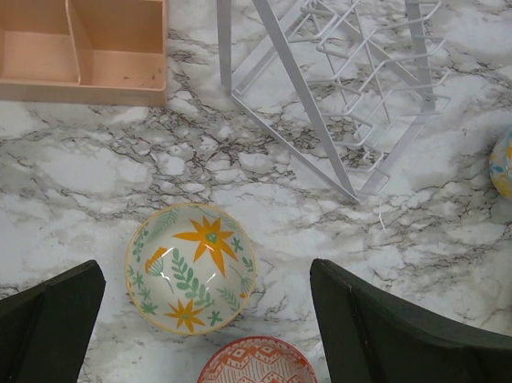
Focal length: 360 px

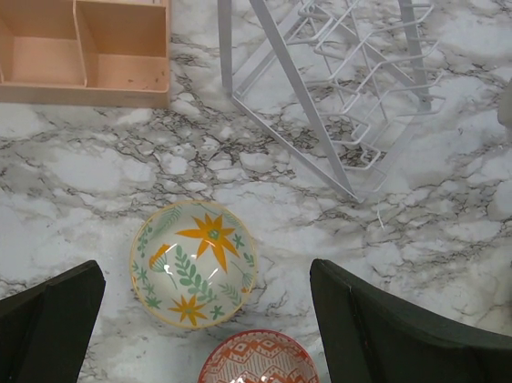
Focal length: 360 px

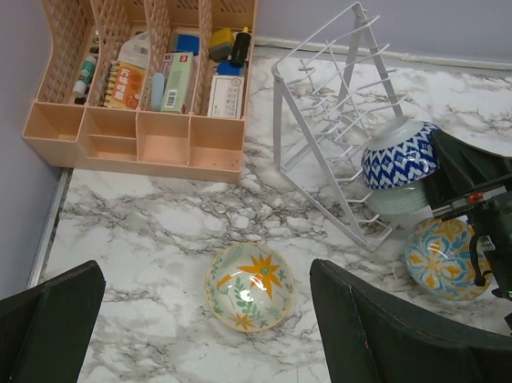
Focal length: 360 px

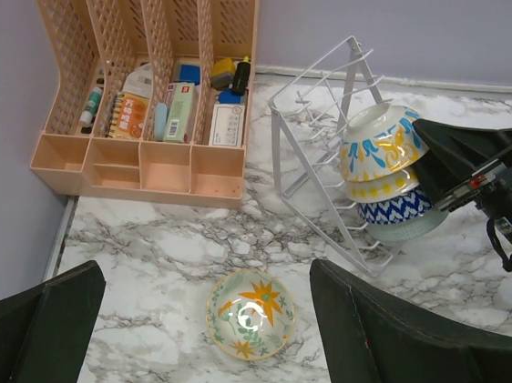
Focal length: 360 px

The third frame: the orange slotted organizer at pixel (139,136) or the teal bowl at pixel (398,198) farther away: The orange slotted organizer.
